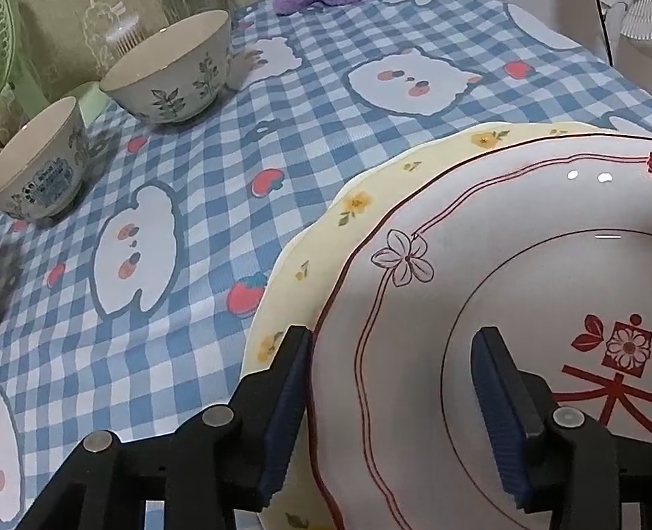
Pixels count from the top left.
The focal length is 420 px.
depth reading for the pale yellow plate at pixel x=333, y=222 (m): 0.160
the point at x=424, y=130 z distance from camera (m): 0.239
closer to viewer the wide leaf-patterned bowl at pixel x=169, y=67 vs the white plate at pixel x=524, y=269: white plate
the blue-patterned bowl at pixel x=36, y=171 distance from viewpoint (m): 0.262
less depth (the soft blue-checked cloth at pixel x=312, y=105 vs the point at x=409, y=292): point at x=409, y=292
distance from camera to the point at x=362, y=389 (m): 0.108
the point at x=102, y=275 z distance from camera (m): 0.255
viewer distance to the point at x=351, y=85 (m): 0.296
